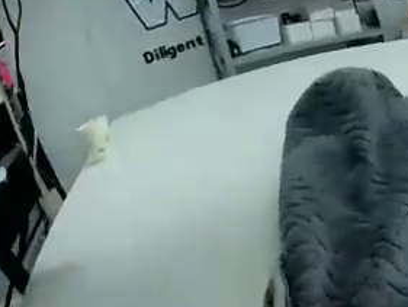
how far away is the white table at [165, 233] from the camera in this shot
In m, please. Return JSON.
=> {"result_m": 0.31}
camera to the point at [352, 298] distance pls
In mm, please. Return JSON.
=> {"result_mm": 139}
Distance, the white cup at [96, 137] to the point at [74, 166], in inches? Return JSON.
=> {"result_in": 89}
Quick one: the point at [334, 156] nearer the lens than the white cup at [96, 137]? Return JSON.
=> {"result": true}
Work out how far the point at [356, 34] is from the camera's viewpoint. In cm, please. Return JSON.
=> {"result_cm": 228}
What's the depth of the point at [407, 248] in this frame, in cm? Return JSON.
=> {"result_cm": 16}
